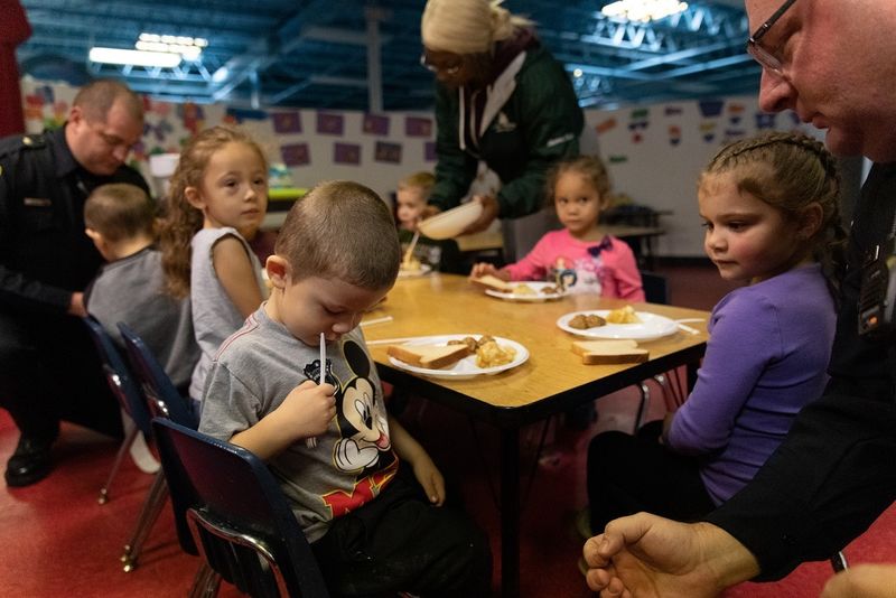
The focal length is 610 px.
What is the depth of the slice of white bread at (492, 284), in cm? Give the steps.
Endpoints: (471, 278), (511, 291)
True size ≈ 14.7 cm
Size in the image = √((511 − 471)² + (291 − 278)²) = 42 px
Distance = focal length × true size / size in the image = 610 × 14.7 / 42 = 213.5 cm
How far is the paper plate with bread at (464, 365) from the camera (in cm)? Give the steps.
Endpoints: (388, 357), (529, 357)
True size ≈ 30.2 cm
Size in the image = 529 − 388 = 141 px
Distance = focal length × true size / size in the image = 610 × 30.2 / 141 = 130.7 cm
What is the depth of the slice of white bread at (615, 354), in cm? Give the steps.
Endpoints: (575, 353), (648, 351)
True size ≈ 15.4 cm
Size in the image = √((648 − 575)² + (353 − 351)²) = 73 px
Distance = focal length × true size / size in the image = 610 × 15.4 / 73 = 128.7 cm
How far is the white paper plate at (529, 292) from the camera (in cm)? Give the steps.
Endpoints: (484, 292), (564, 292)
True size ≈ 26.3 cm
Size in the image = 564 − 484 = 80 px
Distance = focal length × true size / size in the image = 610 × 26.3 / 80 = 200.5 cm
